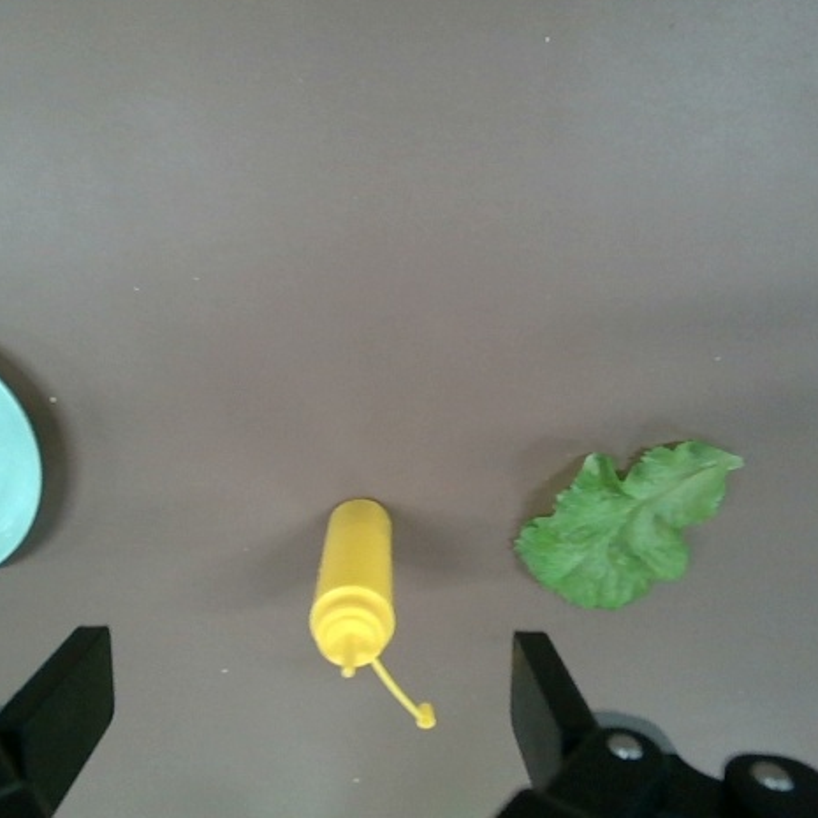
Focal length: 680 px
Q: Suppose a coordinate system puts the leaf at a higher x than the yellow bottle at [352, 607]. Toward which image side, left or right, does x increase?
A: right
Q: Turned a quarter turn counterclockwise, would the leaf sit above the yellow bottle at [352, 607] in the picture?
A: yes
